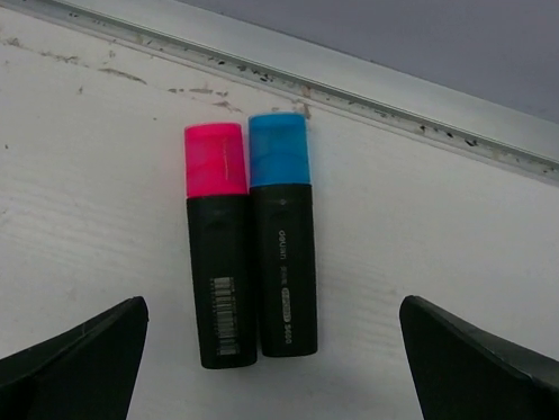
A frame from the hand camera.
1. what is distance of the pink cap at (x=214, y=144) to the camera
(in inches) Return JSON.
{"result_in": 7.5}
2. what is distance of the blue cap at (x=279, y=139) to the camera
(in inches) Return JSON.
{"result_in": 7.6}
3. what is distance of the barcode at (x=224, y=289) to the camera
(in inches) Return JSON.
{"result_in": 7.4}
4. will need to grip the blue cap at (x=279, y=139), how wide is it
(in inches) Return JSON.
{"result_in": 1.0}
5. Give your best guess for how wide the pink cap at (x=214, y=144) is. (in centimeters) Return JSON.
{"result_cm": 2.5}
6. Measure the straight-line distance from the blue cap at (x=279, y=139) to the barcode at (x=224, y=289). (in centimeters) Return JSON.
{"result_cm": 6.9}
